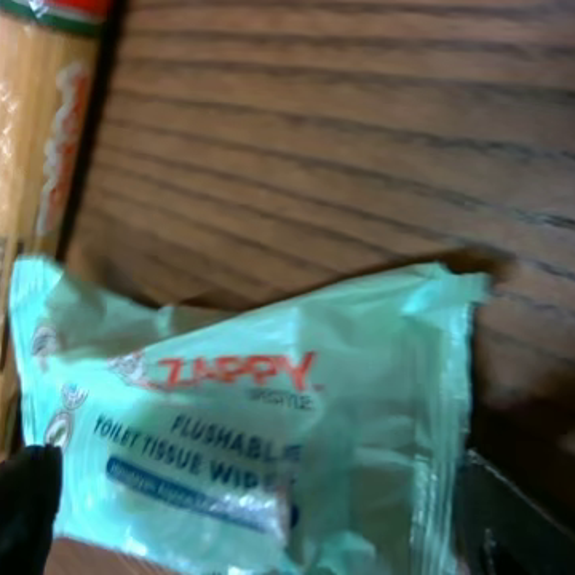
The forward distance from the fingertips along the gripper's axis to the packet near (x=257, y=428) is 13 mm.
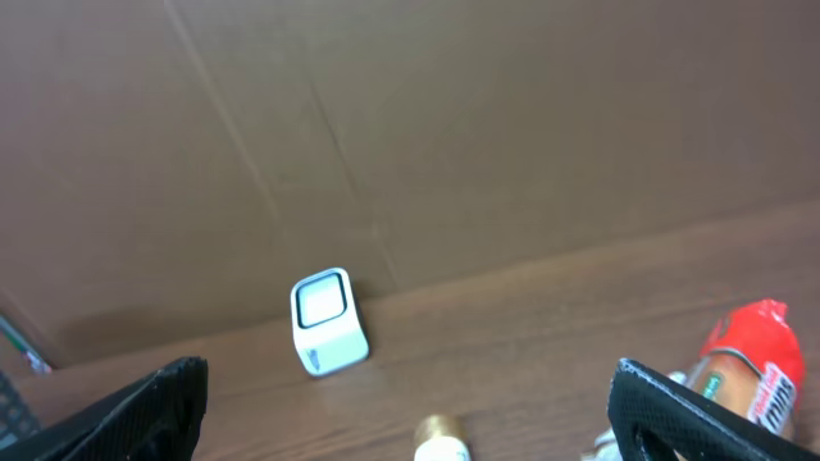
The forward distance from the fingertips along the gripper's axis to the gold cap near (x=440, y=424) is 196 mm.
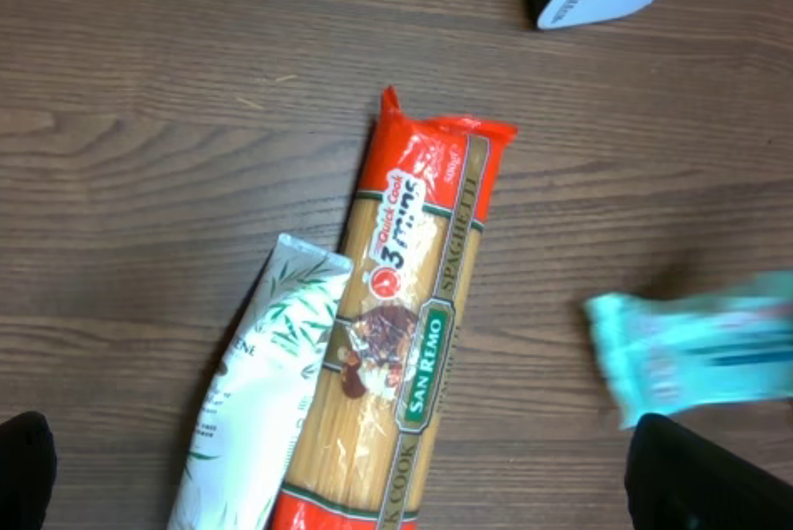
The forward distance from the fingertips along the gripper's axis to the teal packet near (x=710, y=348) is 191 mm.
